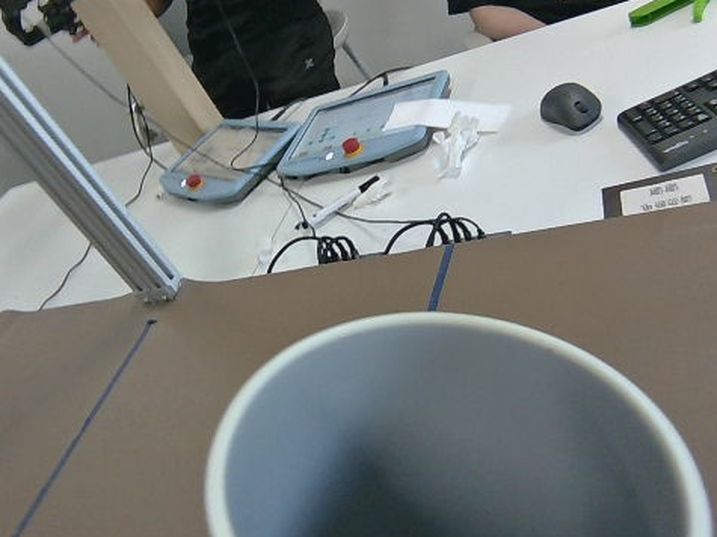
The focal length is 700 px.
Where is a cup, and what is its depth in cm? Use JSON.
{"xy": [438, 457], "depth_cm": 16.6}
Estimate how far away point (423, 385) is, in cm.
15.9
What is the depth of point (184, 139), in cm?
155.1
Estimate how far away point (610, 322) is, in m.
0.56
